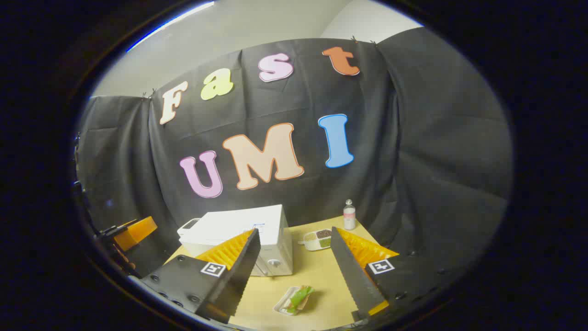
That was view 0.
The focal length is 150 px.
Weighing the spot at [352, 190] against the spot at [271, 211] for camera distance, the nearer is the spot at [271, 211].
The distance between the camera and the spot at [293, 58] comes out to 60.6 cm.
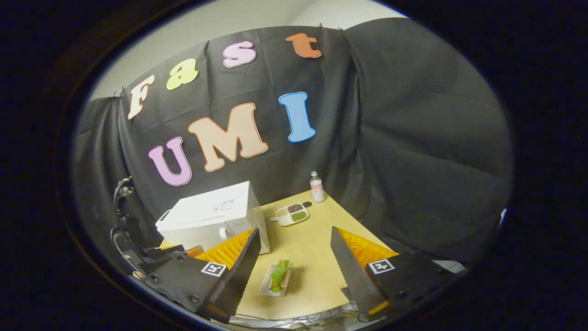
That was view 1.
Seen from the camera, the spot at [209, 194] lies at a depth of 58.9 cm.
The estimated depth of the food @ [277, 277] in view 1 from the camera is 28.8 cm.
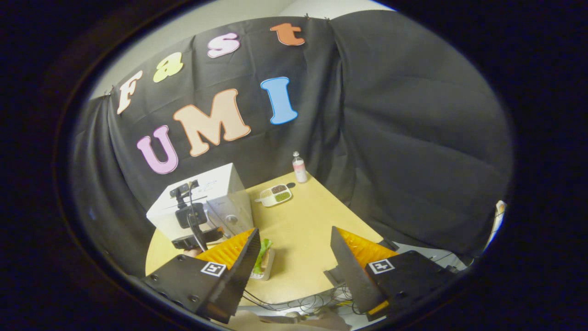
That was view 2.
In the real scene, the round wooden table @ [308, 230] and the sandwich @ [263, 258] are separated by 22.4 cm, point to point.
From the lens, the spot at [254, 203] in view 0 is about 77.0 cm away.
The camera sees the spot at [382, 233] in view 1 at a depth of 94.8 cm.
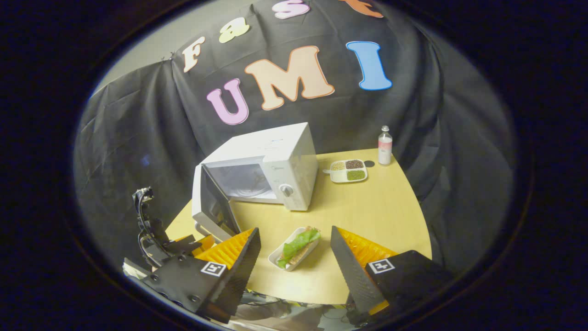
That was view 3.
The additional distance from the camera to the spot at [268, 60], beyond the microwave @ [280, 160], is 10.7 cm.
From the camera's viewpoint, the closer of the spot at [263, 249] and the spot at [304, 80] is the spot at [263, 249].
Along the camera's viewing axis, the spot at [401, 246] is 25.9 cm out.
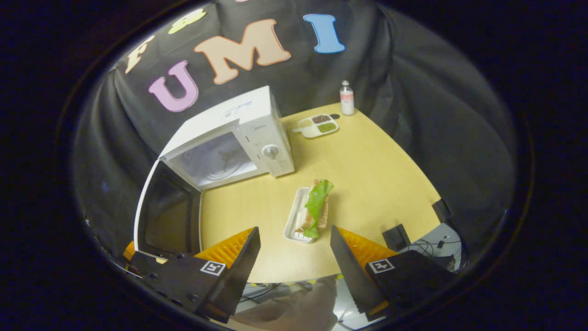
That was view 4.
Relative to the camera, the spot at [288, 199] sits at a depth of 41.7 cm.
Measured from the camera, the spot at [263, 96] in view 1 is 65.1 cm away.
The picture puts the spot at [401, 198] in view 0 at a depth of 76.7 cm.
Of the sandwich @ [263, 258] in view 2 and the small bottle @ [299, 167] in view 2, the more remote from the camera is the small bottle.
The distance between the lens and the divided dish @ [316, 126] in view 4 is 59.2 cm.
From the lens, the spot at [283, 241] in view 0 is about 47.8 cm away.
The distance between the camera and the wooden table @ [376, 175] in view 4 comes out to 39.0 cm.
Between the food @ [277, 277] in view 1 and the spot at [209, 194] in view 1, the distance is 50.1 cm.
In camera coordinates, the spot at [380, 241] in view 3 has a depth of 30.5 cm.
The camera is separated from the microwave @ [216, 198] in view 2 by 41.3 cm.
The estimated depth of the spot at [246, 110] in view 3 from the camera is 69.5 cm.
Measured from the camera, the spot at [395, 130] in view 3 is 58.8 cm away.
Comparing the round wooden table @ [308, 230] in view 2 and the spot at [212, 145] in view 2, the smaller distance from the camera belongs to the round wooden table @ [308, 230] in view 2.
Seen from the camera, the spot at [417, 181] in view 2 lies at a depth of 59.7 cm.
